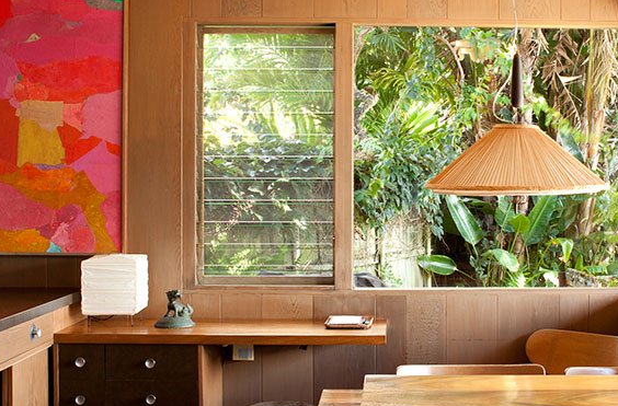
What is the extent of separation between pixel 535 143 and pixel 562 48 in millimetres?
3192

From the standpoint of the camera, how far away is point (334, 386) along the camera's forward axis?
14.7ft

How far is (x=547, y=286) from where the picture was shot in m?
4.59

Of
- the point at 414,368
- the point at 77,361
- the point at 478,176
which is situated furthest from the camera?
the point at 77,361

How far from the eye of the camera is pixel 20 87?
4592 millimetres

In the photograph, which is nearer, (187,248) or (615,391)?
(615,391)

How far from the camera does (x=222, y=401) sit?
178 inches

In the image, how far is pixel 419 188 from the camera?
18.3 ft

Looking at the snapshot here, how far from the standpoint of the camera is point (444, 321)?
442 cm

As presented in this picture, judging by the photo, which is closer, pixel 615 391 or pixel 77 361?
pixel 615 391

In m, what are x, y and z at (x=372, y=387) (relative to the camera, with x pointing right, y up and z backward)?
(0.21, -0.61, -3.19)

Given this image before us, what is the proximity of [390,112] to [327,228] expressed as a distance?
141 cm

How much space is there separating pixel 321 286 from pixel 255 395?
1.91 feet

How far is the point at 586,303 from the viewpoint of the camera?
4.37 meters

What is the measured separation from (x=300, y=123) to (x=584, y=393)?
2085 millimetres

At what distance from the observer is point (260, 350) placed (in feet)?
14.6

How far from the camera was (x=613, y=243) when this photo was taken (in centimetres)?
544

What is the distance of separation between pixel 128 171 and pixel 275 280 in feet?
2.77

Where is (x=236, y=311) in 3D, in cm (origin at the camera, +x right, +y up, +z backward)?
(-33, -50, -455)

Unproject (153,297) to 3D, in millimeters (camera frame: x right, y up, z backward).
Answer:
(-704, -434, -4590)

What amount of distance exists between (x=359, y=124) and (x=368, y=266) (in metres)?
1.08

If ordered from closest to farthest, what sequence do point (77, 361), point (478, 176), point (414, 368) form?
point (478, 176) < point (414, 368) < point (77, 361)
